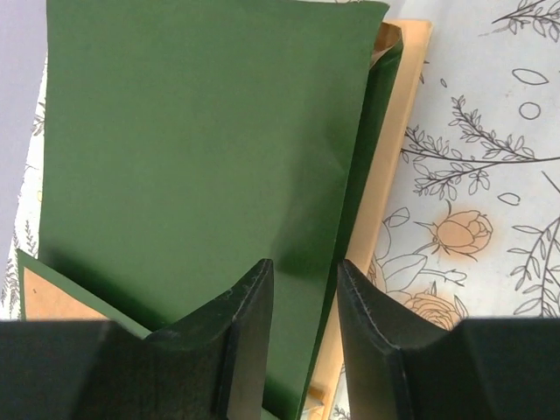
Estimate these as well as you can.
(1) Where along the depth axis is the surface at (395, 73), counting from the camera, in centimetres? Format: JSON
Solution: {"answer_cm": 13.8}
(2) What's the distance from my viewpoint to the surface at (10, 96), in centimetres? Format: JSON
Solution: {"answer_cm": 28.0}
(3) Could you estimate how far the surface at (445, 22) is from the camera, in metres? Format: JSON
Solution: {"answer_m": 0.132}
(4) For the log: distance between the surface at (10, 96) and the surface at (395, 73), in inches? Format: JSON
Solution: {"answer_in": 10.8}
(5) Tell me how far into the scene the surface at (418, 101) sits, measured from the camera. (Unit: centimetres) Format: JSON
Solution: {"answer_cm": 13.9}
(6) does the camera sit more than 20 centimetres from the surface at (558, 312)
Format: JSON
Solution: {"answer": false}
